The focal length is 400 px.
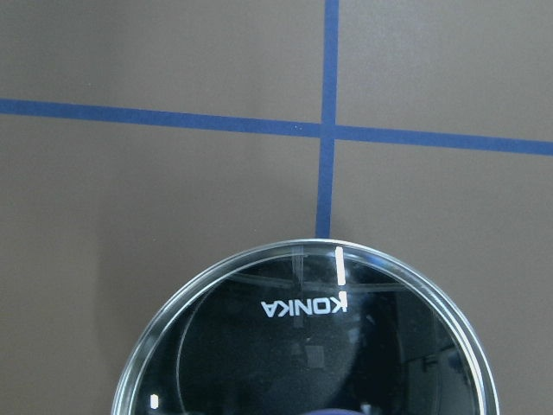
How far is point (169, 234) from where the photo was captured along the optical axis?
268 mm

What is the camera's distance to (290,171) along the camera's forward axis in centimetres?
27.6

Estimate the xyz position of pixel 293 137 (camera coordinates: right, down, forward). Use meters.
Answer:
(0.012, -0.049, 0.277)

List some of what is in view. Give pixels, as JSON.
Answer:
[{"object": "lid", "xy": [311, 347]}]

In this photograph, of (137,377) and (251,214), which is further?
(251,214)

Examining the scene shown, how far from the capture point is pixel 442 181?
0.28 m

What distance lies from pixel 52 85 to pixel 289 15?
16.8 cm

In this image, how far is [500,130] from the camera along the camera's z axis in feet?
0.95

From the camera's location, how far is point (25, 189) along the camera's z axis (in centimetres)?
26.2

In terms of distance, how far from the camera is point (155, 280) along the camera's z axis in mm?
266

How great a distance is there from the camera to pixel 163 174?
27.0 cm

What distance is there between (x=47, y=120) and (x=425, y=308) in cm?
26.1

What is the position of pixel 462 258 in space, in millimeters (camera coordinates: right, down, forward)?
(131, 35, 283)

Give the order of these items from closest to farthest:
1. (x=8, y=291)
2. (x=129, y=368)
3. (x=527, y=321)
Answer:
1. (x=129, y=368)
2. (x=8, y=291)
3. (x=527, y=321)

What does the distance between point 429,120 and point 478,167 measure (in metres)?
0.05

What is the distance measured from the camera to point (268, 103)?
0.909 ft

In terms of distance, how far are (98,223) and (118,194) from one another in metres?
0.02

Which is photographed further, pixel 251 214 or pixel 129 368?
pixel 251 214
